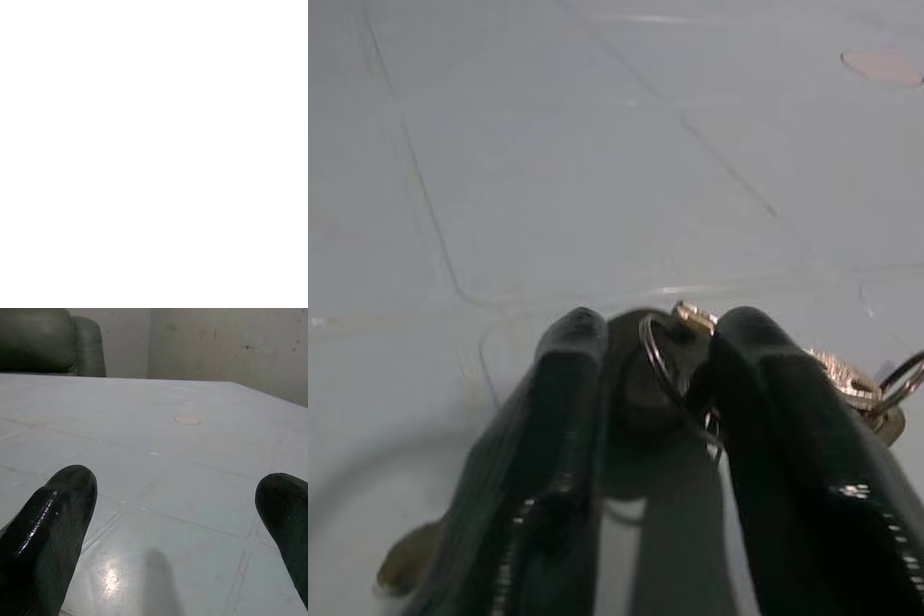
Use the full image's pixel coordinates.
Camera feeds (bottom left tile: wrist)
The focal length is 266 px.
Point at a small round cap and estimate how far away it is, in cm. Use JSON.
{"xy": [187, 419], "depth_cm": 50.6}
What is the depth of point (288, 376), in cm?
86.3
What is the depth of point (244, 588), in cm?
18.2
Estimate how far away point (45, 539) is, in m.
0.061
